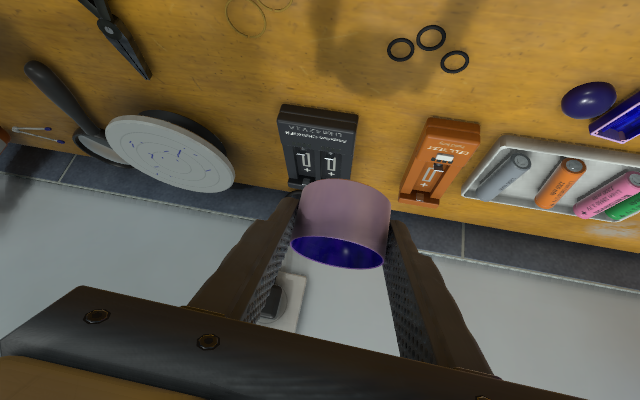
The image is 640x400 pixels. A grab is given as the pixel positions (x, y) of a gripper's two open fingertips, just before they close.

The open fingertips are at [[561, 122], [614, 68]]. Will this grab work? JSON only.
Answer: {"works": true}

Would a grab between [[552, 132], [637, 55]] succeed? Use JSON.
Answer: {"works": true}

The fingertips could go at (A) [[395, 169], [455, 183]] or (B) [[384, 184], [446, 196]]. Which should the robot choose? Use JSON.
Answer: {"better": "A", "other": "off_balance"}

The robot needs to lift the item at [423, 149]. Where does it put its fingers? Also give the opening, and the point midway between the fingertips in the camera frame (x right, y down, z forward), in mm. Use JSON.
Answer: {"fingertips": [[399, 158], [468, 169]], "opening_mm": 67, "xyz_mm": [112, -36, 324]}

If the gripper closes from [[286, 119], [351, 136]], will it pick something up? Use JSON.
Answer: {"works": false, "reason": "too_narrow"}

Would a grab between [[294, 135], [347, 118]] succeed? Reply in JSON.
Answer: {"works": false, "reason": "too_narrow"}

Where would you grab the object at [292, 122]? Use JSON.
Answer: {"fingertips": [[312, 151], [334, 98]]}

